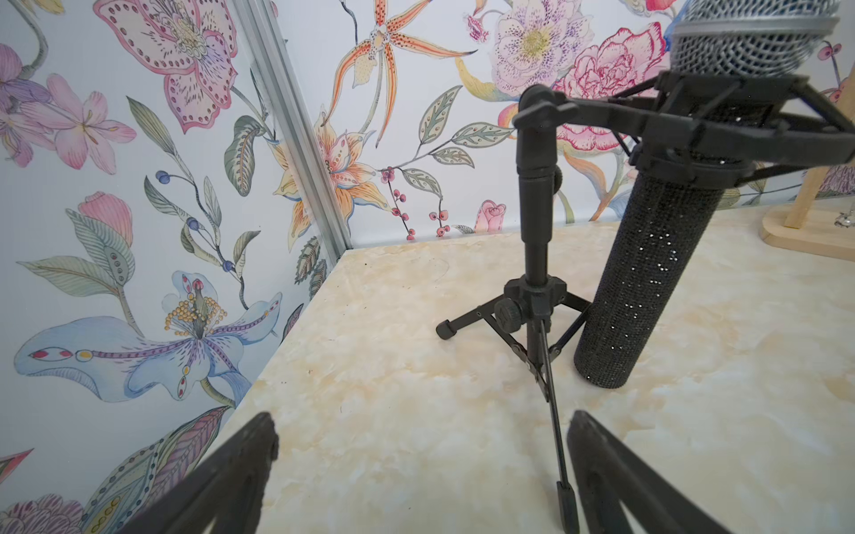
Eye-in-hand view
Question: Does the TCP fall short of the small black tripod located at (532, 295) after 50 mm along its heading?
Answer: yes

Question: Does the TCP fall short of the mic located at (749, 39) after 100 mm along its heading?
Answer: no

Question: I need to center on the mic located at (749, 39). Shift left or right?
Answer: right

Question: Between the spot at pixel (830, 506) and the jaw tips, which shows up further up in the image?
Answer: the jaw tips

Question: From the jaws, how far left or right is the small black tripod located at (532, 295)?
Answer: 71 mm right

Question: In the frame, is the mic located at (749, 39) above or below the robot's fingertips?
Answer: above

